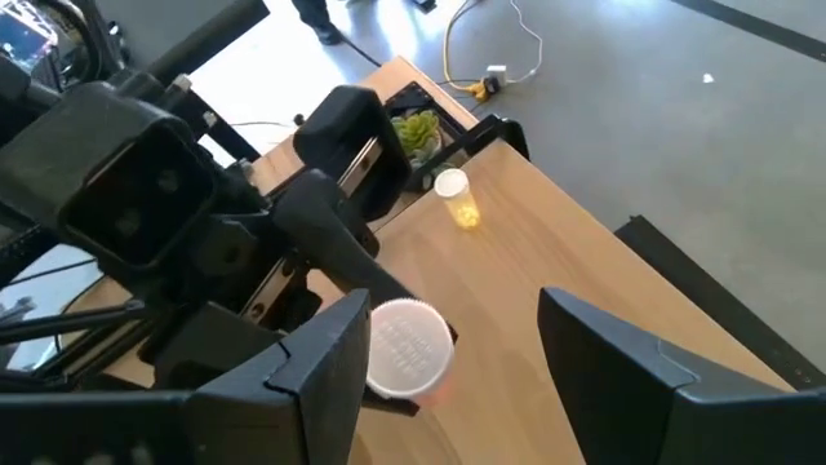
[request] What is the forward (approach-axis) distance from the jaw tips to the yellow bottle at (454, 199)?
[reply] 22.1 cm
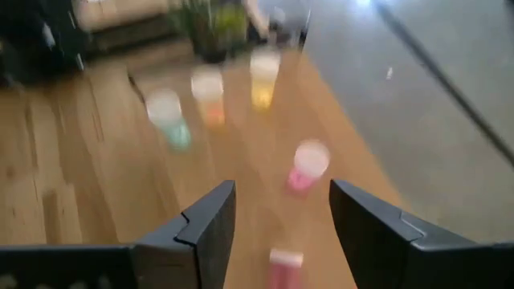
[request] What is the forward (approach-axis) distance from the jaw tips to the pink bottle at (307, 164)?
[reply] 8.1 cm
